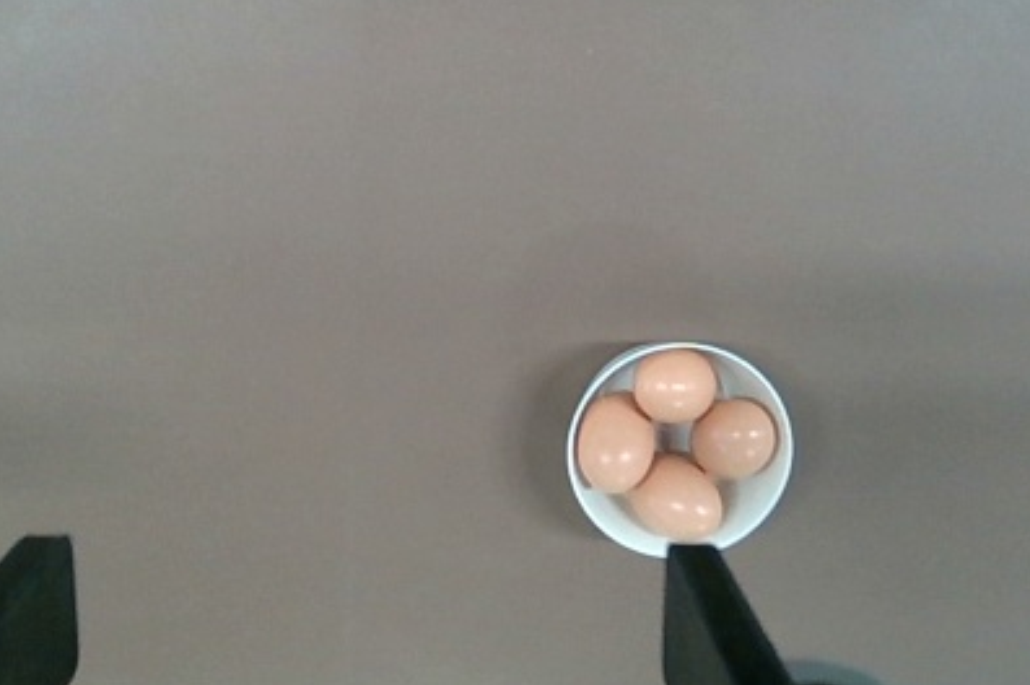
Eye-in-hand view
What's the minimum gripper opening that fits around the tan-brown egg at 735,439 in centimetres?
=> 4.4 centimetres
How distant is the bowl at 745,499 from the tan-brown egg at 735,439 in centimetres?
=> 4.0 centimetres
what is distance of the tan-brown egg at 735,439 to the camera
Measure in centimetres.
=> 52.5 centimetres
